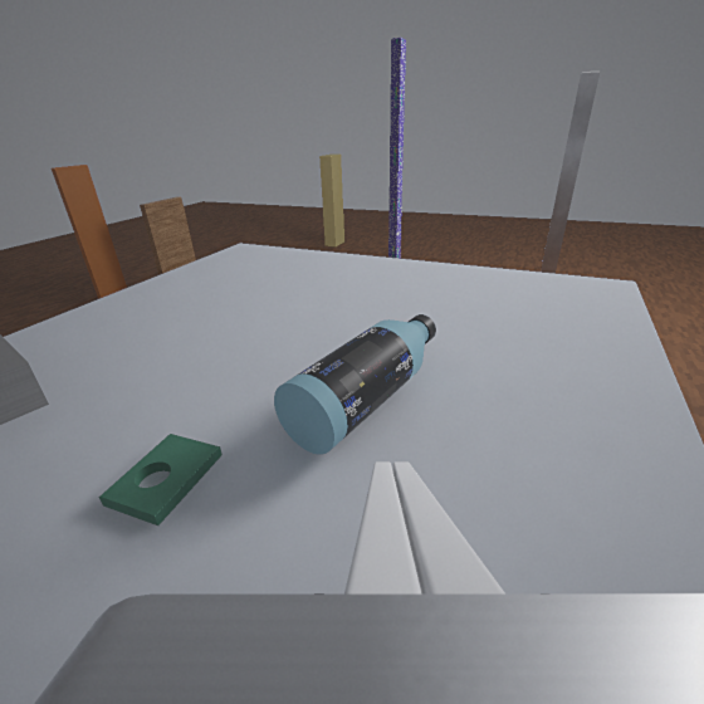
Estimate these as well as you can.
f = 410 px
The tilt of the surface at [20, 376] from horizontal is 90°.
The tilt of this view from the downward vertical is 60°.
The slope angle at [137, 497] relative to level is 0°.
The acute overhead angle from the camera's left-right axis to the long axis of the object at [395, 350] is 53°.
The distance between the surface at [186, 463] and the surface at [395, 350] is 0.185 meters.
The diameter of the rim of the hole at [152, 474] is 0.024 meters.
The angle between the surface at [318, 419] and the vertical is 0°.
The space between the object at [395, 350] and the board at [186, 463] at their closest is 0.048 meters.
